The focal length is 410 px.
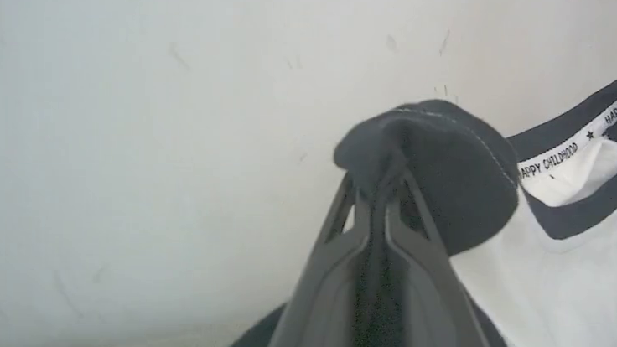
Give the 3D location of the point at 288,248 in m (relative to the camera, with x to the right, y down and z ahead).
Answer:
(-0.022, 0.087, 0.519)

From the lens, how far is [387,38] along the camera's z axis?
400mm

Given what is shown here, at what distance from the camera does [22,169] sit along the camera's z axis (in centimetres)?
40.2

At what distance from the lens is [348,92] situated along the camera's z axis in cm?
42.4

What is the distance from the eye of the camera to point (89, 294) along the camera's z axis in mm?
488

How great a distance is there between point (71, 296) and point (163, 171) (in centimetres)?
16.8

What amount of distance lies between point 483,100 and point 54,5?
421 mm

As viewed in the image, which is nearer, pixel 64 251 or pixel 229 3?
pixel 229 3

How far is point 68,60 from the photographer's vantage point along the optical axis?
359 mm

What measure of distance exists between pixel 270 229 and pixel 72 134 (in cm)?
21.2

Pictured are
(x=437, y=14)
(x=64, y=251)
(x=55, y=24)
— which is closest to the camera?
(x=55, y=24)

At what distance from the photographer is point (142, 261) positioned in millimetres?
481

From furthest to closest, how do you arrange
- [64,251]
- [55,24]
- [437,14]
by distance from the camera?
[64,251]
[437,14]
[55,24]

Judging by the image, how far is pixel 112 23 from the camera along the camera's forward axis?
0.349m

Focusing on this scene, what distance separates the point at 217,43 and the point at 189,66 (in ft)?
0.104

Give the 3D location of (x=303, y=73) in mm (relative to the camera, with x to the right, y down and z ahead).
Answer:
(-6, -96, 403)

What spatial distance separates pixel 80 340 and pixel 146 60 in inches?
12.72

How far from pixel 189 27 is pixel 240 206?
19.5 centimetres

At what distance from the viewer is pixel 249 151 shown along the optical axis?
0.438 metres

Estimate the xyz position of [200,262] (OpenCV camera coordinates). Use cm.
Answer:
(-11.5, 9.6, 50.0)

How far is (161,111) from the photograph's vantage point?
15.66 inches

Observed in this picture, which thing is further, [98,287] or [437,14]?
[98,287]

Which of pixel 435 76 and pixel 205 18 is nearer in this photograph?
pixel 205 18
